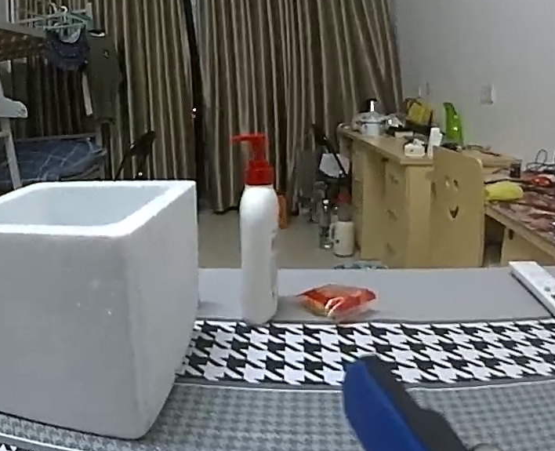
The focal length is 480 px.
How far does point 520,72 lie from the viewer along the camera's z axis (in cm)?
184.7

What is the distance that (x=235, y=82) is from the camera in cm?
385.0

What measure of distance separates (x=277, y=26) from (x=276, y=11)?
0.128 m

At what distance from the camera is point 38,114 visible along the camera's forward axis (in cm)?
384.2

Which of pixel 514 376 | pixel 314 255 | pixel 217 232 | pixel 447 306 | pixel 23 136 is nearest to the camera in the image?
pixel 514 376

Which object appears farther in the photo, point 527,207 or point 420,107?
point 420,107

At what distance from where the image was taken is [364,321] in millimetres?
523

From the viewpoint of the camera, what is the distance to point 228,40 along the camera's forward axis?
12.349 feet

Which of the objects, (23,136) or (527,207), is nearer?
(527,207)

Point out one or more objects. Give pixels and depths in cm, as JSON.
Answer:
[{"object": "white remote", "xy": [552, 290], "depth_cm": 54.5}, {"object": "small red packet", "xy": [337, 301], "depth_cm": 52.6}]

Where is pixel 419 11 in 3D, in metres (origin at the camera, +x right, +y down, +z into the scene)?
(1.080, -1.468, 3.073)

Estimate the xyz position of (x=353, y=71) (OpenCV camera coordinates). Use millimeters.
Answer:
(680, -1257, 3856)

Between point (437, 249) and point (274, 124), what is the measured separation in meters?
2.710

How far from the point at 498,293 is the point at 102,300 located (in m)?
0.511

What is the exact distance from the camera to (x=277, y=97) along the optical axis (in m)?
3.911

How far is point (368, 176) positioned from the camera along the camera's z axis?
8.869ft

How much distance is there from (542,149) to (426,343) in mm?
1631

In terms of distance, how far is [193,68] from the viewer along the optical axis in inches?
153.87
